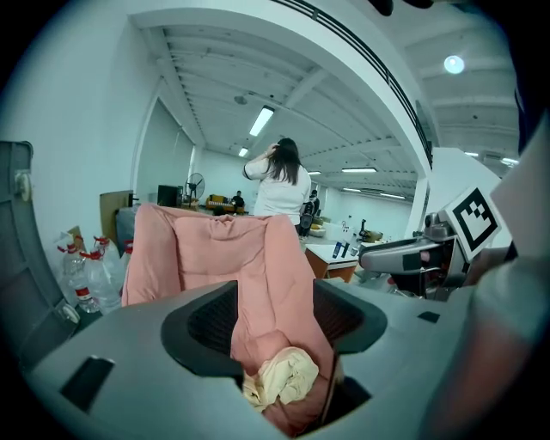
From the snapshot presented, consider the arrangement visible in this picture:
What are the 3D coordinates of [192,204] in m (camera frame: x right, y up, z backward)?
(-2.548, 0.451, -3.654)

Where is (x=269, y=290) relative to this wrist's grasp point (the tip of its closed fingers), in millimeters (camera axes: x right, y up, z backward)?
(-31, -259, -421)

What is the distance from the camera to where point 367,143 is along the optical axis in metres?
2.341

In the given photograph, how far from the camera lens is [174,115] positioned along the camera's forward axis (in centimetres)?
192.6

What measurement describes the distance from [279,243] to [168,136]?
11.210 ft

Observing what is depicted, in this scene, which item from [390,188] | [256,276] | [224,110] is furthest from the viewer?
[390,188]

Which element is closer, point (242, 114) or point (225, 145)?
point (242, 114)

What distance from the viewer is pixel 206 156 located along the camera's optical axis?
15.487 feet

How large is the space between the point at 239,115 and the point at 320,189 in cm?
422.3

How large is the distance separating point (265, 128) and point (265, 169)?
2.979 meters

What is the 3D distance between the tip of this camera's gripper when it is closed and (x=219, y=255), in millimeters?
412

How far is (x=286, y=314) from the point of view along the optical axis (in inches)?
18.53

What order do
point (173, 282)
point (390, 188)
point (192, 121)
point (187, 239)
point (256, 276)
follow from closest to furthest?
point (173, 282), point (187, 239), point (256, 276), point (192, 121), point (390, 188)

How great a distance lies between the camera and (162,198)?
6.954 feet

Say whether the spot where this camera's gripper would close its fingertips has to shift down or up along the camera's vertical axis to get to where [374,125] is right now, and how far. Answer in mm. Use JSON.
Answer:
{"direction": "up", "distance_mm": 1773}

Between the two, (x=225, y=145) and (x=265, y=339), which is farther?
(x=225, y=145)

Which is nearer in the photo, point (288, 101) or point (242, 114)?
point (288, 101)

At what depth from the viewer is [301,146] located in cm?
370.0

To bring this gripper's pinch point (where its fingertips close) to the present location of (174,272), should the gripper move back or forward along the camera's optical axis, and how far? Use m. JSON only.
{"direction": "forward", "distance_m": 0.235}

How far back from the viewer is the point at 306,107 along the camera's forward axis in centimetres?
188.8

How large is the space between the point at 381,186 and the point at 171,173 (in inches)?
284.94

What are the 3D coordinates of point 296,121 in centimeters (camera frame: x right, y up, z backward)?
(46.9, 216.0, -245.1)

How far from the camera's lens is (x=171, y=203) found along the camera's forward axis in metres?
2.234

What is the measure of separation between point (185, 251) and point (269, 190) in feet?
2.154

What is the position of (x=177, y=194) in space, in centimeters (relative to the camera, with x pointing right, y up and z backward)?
(-198.8, 50.7, -227.5)

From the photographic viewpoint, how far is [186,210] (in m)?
0.444

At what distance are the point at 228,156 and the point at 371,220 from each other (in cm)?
688.9
